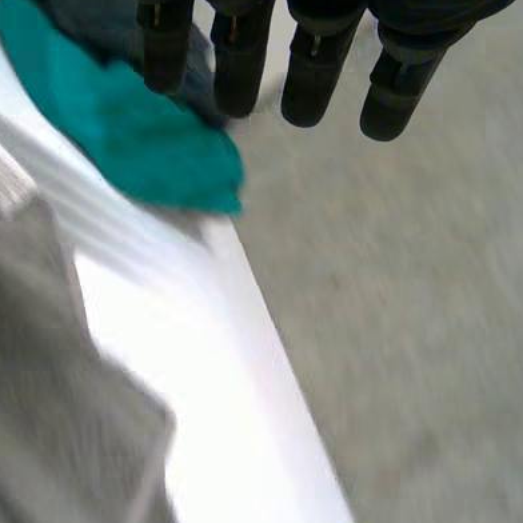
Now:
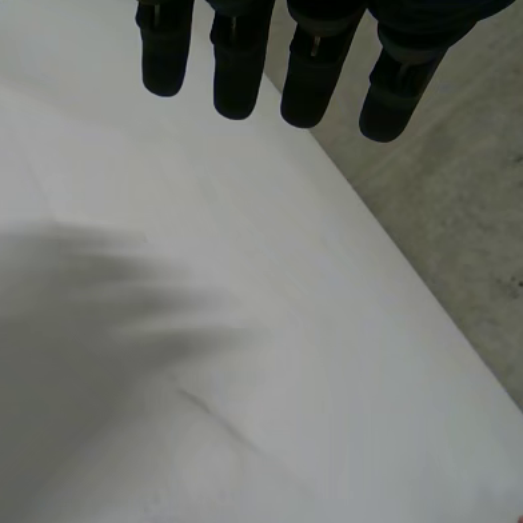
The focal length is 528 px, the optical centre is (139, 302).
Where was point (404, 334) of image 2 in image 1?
out of view
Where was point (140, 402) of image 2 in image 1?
out of view
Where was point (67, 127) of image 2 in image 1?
[36, 485]
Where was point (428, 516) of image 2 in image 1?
out of view
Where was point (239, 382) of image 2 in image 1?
out of view
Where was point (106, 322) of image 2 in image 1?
out of view
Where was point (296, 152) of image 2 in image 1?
[283, 428]
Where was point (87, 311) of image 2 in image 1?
out of view
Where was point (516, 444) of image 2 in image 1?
out of view
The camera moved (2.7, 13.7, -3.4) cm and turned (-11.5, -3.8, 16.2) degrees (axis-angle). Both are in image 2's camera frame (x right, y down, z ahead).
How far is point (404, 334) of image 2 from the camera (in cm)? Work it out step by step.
Match in image 1: out of view, so can't triangulate
Depth by eye ≈ 44.8 cm
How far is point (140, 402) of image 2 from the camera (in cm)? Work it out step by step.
Match in image 1: out of view, so can't triangulate
Depth by eye ≈ 19.9 cm
